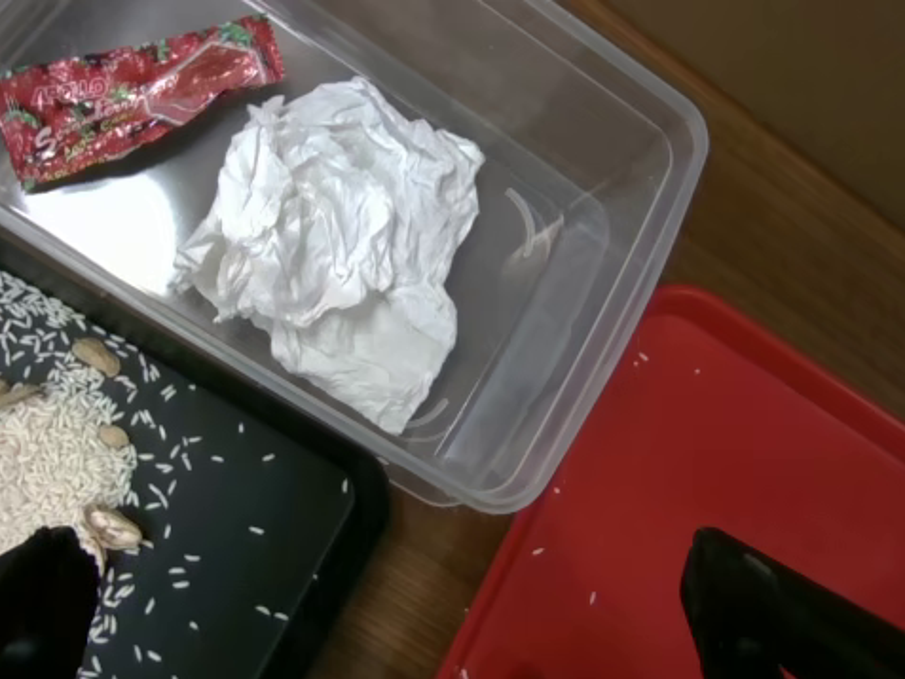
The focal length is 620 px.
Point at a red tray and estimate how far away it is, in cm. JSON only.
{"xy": [727, 442], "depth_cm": 34.1}
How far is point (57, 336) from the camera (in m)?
0.281
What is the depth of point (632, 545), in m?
0.320
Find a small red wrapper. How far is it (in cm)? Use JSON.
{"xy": [82, 107], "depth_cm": 28.8}
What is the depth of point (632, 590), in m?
0.316
